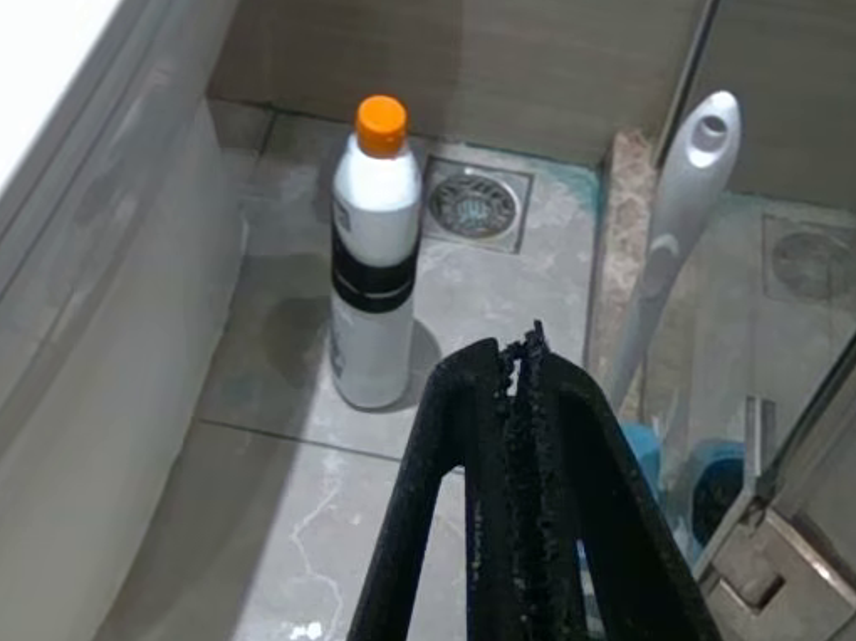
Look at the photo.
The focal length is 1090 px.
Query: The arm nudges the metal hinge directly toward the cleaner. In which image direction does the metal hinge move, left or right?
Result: left
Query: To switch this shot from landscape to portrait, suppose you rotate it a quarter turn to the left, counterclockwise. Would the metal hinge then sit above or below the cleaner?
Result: above
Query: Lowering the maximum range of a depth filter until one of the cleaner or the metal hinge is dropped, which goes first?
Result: the cleaner
